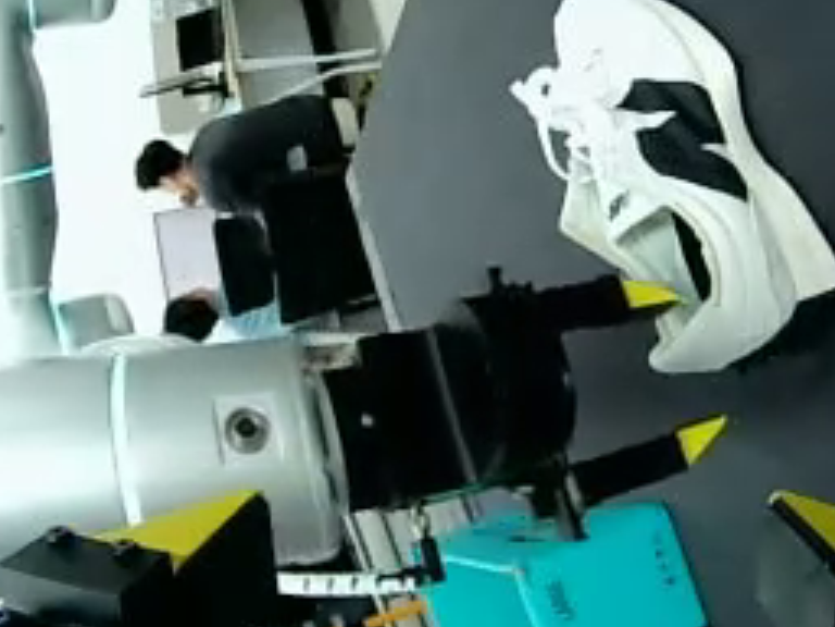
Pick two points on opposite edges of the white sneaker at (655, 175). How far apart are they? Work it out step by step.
True size: about 12.9 cm
Edges: (563, 224), (745, 129)
Size in pixels = sqrt((745 - 563)^2 + (224 - 129)^2) = 205 px
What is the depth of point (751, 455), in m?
0.474
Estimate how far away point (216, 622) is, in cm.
7.7
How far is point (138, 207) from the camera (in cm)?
323.1
